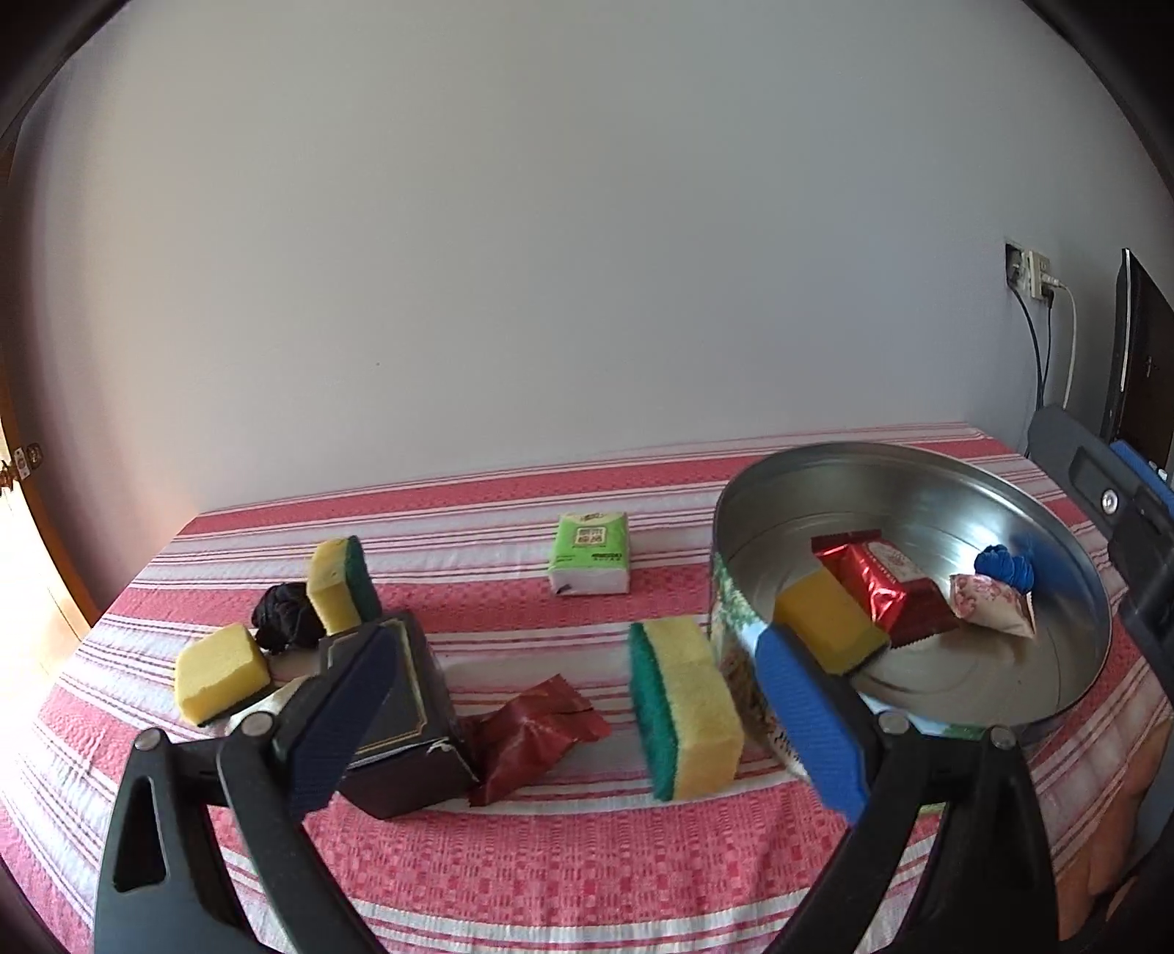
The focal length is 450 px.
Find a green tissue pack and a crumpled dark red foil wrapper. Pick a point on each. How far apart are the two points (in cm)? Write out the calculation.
Green tissue pack: pixel (591, 561), depth: about 27.7 cm
Crumpled dark red foil wrapper: pixel (539, 738), depth: about 16.6 cm
Gap in the image plane: about 6.4 cm
Depth gap = 27.7 - 16.6 = 11.1 cm
Total distance = sqrt(gap in the image plane^2 + depth gap^2) = sqrt(6.4^2 + 11.1^2) = 12.8 cm
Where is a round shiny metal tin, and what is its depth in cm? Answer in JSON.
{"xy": [916, 469], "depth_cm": 28.2}
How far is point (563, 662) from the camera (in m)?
0.239
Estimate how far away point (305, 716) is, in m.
0.068
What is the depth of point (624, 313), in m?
0.416
